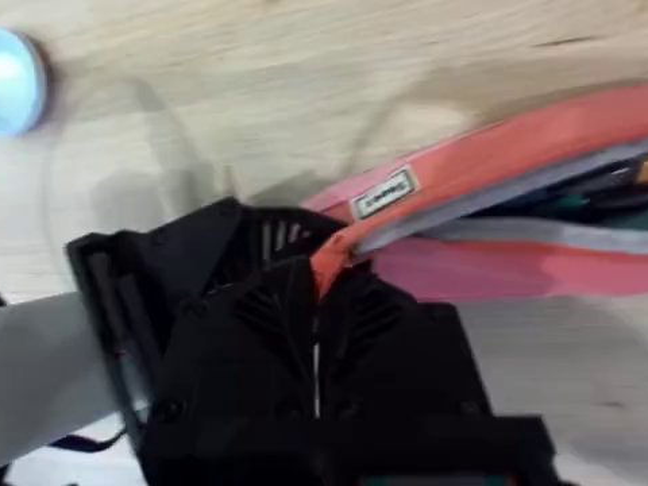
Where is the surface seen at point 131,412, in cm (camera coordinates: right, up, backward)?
(-7.9, -7.0, -20.3)

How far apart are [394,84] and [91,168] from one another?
9.28 inches

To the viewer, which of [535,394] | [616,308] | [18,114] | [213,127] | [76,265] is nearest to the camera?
[76,265]

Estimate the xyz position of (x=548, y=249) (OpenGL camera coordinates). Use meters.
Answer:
(0.117, -0.003, -0.260)

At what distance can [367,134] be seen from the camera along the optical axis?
310 millimetres

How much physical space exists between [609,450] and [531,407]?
0.165ft

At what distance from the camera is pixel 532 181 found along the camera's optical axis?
22.7cm

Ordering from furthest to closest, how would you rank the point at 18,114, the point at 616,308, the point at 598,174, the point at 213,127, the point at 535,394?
the point at 18,114 → the point at 213,127 → the point at 535,394 → the point at 616,308 → the point at 598,174

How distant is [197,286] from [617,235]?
0.667 ft

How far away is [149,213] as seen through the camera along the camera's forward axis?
36.5 cm

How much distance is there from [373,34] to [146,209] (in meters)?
0.203

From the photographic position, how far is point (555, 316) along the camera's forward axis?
298mm

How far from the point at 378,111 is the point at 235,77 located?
0.100 m

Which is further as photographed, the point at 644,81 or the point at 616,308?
the point at 616,308

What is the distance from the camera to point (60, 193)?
38.5 cm

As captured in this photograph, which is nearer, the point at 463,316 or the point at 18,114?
the point at 463,316

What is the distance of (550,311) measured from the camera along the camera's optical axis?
0.980 feet

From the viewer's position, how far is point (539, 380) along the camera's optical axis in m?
0.308

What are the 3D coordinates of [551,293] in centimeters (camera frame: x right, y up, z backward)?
(12.5, -2.8, -27.5)

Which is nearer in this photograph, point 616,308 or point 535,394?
point 616,308

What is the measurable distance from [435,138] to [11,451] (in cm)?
25.7

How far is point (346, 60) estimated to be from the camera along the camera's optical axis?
0.306 metres

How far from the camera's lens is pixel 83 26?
0.354 metres
